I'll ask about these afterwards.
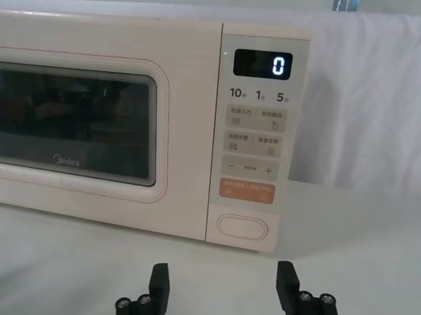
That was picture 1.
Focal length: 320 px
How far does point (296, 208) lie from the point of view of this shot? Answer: about 0.490m
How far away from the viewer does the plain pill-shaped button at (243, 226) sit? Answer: about 0.353m
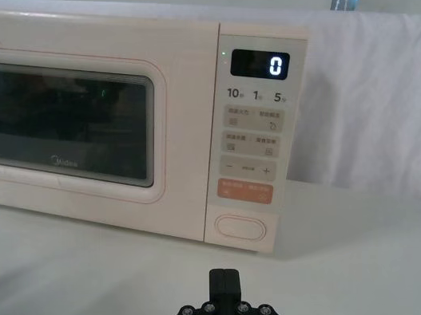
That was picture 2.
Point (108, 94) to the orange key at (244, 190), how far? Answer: about 0.178m
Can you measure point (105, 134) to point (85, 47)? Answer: about 0.094m
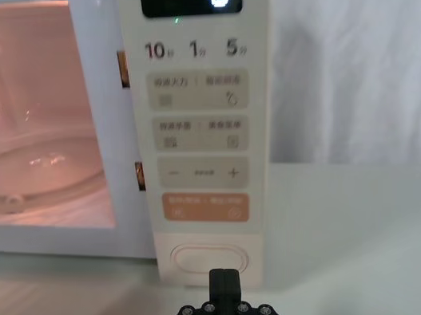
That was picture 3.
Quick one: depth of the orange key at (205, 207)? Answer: about 0.214m
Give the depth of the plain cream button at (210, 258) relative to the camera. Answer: about 0.233m
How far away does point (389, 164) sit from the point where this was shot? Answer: about 0.543m
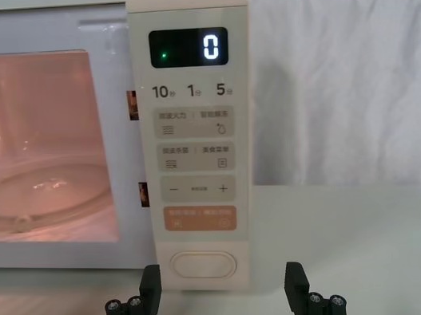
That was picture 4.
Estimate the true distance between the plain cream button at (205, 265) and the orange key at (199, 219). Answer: about 0.047m
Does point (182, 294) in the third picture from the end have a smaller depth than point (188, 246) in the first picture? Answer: yes
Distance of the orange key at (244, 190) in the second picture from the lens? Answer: about 0.337m
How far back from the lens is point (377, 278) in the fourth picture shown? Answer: about 0.308m
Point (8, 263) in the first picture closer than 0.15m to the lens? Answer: no
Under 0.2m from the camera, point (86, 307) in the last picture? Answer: no
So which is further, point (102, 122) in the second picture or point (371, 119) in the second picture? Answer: point (371, 119) in the second picture
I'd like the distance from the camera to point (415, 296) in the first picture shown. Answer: about 0.333m
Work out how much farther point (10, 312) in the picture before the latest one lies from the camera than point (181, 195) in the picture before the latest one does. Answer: about 0.032m
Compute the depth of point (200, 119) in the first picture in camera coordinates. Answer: about 0.323m
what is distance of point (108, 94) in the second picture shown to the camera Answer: about 0.335m
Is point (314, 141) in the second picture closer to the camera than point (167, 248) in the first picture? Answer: no
